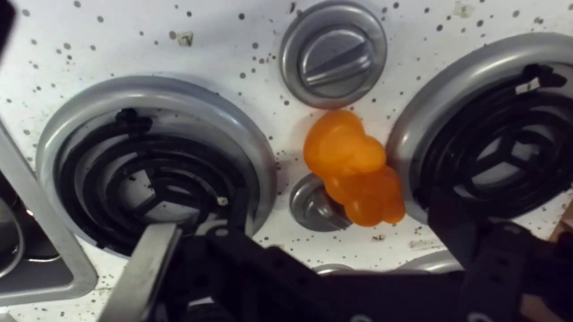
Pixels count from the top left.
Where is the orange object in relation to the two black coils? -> The orange object is between the two black coils, on the speckled white surface.
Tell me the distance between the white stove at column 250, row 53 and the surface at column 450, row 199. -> It comes to 11.4 cm.
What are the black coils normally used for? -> They heat pots and pans for cooking.
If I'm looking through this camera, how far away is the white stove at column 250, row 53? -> 15.9 cm or so.
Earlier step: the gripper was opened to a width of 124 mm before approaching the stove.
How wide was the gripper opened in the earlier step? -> The gripper was opened to 124 mm.
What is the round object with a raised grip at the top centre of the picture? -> A grey stove knob
